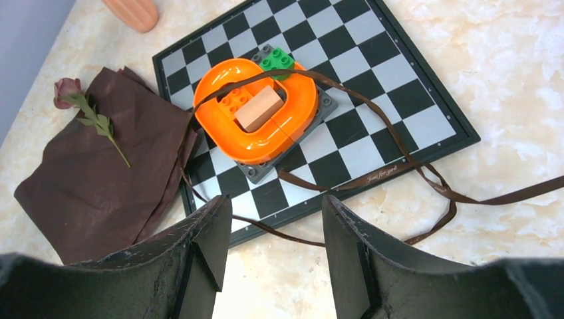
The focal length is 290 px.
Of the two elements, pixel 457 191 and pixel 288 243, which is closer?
pixel 457 191

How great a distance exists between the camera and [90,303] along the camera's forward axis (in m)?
0.045

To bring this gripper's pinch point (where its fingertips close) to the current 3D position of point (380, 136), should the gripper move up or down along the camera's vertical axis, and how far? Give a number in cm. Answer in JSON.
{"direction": "up", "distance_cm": 4.6}

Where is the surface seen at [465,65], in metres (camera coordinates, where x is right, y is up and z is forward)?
(0.198, 0.104, 0.307)

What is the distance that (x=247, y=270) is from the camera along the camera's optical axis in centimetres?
32.1

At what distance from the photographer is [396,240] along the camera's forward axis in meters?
0.088

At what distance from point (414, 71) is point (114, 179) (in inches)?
16.42

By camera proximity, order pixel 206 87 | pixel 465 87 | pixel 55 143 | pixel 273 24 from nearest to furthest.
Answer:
pixel 465 87, pixel 206 87, pixel 273 24, pixel 55 143

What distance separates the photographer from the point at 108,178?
42.1 cm

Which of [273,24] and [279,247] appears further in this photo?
[273,24]

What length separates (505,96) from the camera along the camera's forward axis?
11.28 inches

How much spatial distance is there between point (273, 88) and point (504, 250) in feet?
0.890

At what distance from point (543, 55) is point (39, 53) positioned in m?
0.848

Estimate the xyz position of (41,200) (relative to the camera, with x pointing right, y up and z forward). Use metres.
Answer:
(-0.382, -0.062, 0.451)

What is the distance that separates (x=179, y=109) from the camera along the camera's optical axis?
360 millimetres

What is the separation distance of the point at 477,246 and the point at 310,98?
0.695ft

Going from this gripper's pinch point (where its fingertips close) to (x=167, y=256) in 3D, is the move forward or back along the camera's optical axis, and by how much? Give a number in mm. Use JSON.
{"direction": "back", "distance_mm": 77}

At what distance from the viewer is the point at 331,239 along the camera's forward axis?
0.401ft

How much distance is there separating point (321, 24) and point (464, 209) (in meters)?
0.264

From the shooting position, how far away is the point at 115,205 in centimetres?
40.1

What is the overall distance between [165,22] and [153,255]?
1.688 ft

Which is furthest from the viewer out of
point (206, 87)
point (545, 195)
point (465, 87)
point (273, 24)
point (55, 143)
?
point (55, 143)

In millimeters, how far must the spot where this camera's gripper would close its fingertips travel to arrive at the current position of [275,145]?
159

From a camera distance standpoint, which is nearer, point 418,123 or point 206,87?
point 418,123

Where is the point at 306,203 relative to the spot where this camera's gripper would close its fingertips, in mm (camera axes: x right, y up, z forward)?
(30, -23, 151)

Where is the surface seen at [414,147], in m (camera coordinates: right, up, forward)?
(0.130, 0.014, 0.281)

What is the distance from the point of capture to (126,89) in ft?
1.488
